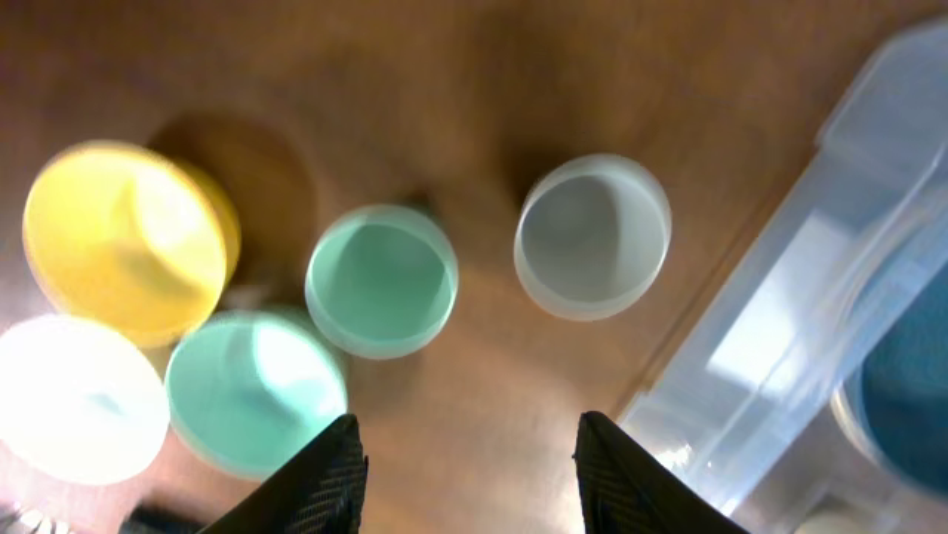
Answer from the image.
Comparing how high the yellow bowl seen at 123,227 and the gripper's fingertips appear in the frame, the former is higher.
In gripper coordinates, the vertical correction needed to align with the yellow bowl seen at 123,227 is 0.05 meters down.
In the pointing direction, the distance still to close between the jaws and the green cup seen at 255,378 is 0.22 meters.
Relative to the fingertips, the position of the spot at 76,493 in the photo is lower.
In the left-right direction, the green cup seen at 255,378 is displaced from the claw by 0.17 meters left.
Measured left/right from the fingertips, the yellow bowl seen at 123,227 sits 0.24 meters left.
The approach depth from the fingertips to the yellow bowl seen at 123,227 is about 0.23 meters.
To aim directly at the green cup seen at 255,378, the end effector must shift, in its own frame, down.
